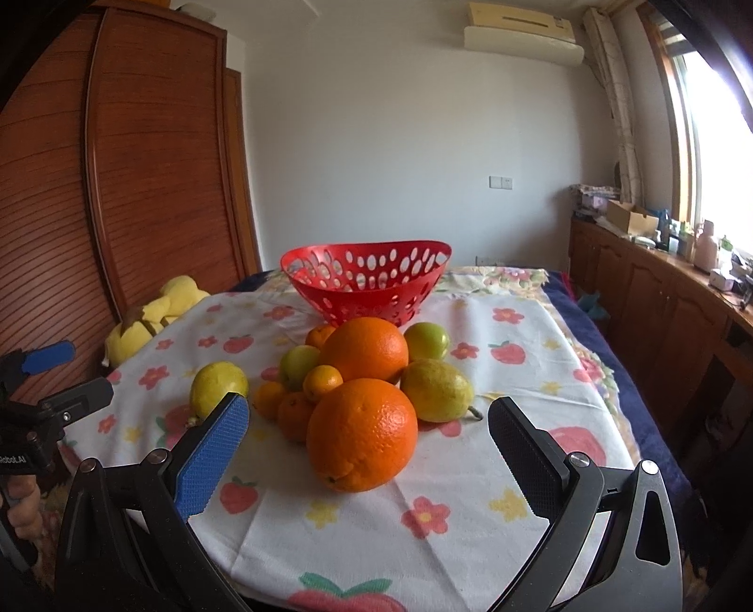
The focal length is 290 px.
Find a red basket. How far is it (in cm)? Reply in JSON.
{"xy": [367, 279], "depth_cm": 51.4}
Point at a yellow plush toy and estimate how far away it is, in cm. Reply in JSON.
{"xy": [179, 294], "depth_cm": 68.0}
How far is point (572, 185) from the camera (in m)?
1.574
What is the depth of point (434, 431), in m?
0.241
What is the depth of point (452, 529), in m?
0.154
